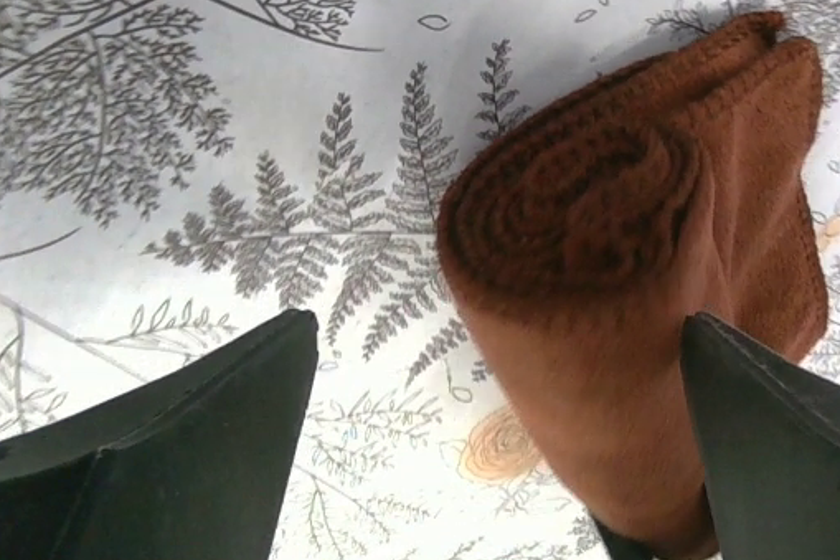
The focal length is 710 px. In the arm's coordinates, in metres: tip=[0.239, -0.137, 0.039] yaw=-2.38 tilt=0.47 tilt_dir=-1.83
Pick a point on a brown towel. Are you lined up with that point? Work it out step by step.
Brown towel: at (626, 220)
Where the gripper would land: (492, 320)
Error right in the picture ~ 0.031 m
Error up in the picture ~ 0.018 m
Picture right, in the arm's axes = (cos(yaw), sin(yaw)) = (cos(-2.38), sin(-2.38)) = (-0.724, -0.690)
Picture up, in the arm's axes = (-sin(yaw), cos(yaw)) = (0.690, -0.724)
Move = error right * picture right + error up * picture up = 0.031 * (-0.724, -0.690) + 0.018 * (0.690, -0.724) = (-0.010, -0.034) m
Target = tip + move = (0.239, -0.137) + (-0.010, -0.034) = (0.229, -0.171) m
Distance to move = sqrt((-0.010)**2 + (-0.034)**2) = 0.035 m
Lined up (within 0.02 m)? 0.035 >= 0.02, so no
